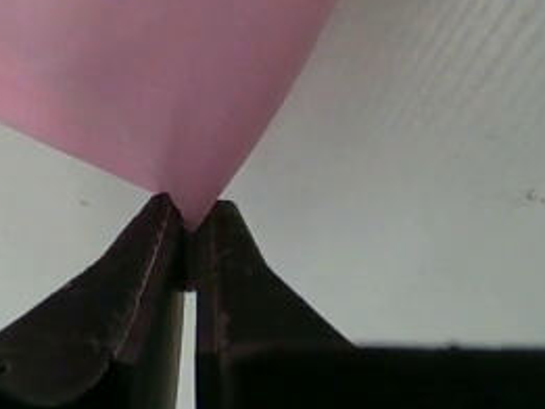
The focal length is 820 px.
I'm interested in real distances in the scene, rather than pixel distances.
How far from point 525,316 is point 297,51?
0.093 meters

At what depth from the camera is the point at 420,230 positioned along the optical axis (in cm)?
20.1

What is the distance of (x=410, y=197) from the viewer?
7.67 inches

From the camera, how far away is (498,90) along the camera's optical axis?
17.4cm

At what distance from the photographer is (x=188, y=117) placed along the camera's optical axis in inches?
7.34

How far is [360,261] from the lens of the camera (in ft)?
0.687

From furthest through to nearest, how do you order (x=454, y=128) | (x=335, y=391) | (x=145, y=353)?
(x=454, y=128), (x=145, y=353), (x=335, y=391)

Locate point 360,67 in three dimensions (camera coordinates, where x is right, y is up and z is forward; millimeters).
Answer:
(19, 30, 175)

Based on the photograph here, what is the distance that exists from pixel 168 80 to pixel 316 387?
0.500ft

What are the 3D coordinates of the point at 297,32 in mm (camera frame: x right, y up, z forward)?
(5, 37, 171)

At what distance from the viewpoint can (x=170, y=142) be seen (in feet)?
0.629

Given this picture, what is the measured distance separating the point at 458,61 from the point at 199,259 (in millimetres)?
84

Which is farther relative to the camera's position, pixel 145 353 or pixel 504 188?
pixel 504 188

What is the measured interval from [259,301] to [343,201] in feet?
0.343

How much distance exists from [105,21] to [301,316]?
0.104 meters

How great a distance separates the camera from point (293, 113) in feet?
0.606

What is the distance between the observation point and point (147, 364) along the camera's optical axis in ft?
0.249

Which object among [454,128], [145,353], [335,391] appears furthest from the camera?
[454,128]

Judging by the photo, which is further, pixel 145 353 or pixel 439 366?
pixel 145 353

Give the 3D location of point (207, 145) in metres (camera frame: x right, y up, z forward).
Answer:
(-0.015, 0.014, 0.191)

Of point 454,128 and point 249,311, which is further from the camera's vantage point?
point 454,128

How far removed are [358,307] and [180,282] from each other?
0.123 m

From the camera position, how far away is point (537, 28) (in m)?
0.164
